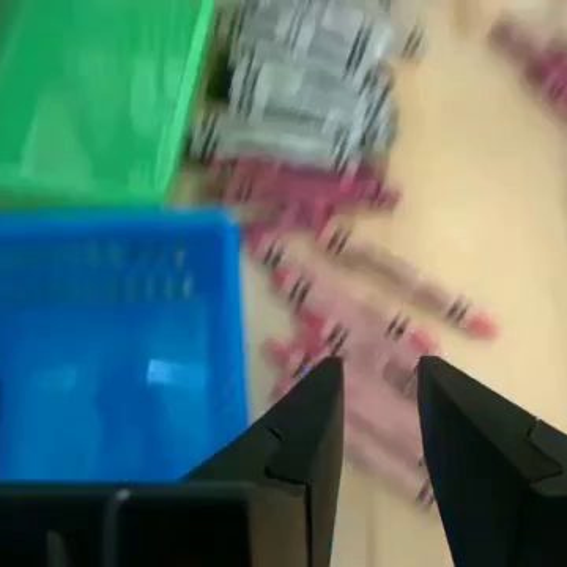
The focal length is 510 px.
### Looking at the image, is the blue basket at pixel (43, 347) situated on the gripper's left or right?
left

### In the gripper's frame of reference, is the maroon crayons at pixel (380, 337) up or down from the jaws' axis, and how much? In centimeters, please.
down by 4.0 centimeters

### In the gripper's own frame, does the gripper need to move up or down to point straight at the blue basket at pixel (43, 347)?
down

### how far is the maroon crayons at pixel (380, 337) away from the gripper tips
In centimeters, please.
10.8 centimeters

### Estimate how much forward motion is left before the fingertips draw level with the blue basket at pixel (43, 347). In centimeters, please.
7.9 centimeters

